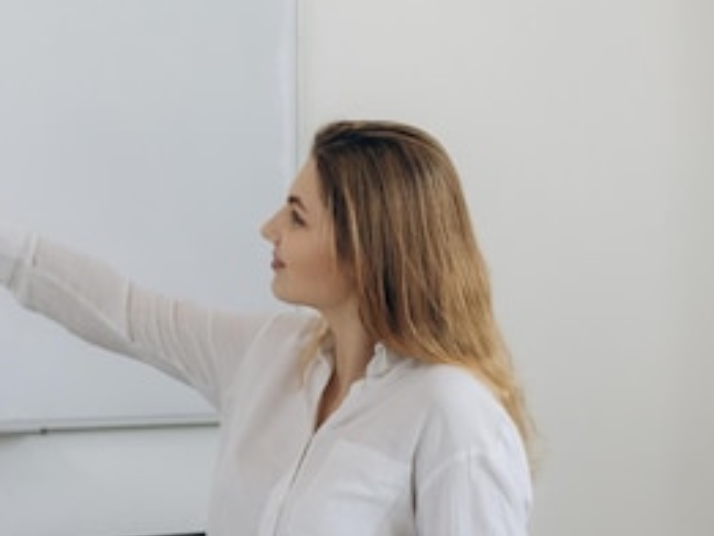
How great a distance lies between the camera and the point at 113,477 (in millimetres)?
3388

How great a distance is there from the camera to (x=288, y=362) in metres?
2.63

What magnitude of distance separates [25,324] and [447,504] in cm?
115

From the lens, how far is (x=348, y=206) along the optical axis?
8.30 feet

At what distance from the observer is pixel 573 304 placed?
362 centimetres

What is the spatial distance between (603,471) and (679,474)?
147 millimetres

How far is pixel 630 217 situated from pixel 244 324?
3.62 ft

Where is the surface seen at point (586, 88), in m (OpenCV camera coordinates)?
(0.40, -0.31, 3.61)

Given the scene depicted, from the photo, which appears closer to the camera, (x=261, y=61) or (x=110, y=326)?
(x=110, y=326)

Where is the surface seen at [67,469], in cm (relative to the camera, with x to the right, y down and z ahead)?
(-49, 34, 336)

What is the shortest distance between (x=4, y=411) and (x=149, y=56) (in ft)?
2.10

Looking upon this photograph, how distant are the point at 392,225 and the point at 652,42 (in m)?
1.27

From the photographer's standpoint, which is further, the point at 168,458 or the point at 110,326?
the point at 168,458

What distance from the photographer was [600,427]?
364 cm

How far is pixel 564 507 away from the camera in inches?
143

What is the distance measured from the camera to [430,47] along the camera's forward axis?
351cm

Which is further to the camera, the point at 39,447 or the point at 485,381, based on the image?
the point at 39,447

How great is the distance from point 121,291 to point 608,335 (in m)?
1.16

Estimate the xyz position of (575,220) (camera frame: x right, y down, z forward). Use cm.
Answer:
(38, -8, 361)

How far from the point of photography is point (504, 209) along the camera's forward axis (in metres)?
3.57

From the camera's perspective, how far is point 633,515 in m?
3.67
